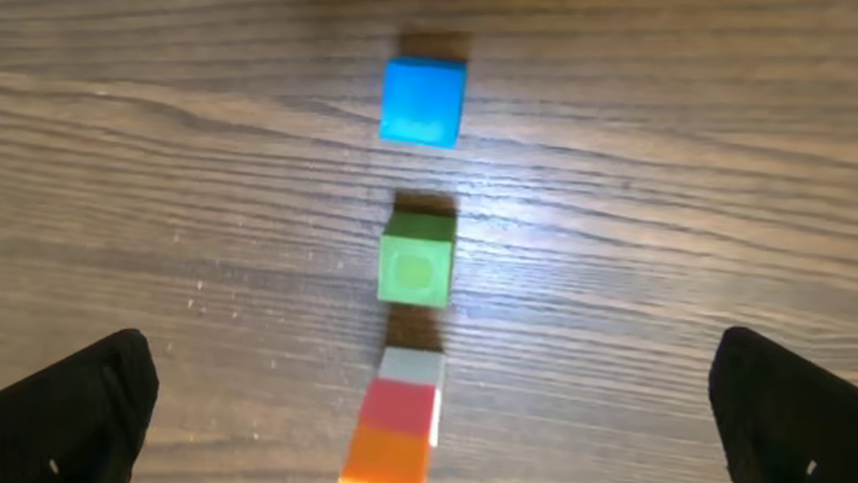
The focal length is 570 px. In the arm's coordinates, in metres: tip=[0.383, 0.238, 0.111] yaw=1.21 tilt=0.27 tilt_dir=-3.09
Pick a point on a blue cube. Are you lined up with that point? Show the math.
Blue cube: at (424, 99)
Spot straight below the gripper: (462, 184)
Error right in the picture ≈ -0.013 m
Error up in the picture ≈ 0.035 m
Picture right, in the arm's axes = (cos(yaw), sin(yaw)) = (cos(1.21), sin(1.21)) = (0.353, 0.936)
Picture up, in the arm's axes = (-sin(yaw), cos(yaw)) = (-0.936, 0.353)
Move = error right × picture right + error up × picture up = -0.013 × (0.353, 0.936) + 0.035 × (-0.936, 0.353) = (-0.037, 0.000) m
Goal = tip + move = (0.383, 0.238) + (-0.037, 0.000) = (0.346, 0.238) m
Distance to move = √((-0.037)² + 0.000²) = 0.037 m
Lined up (within 0.02 m)? 0.037 ≥ 0.02, so no
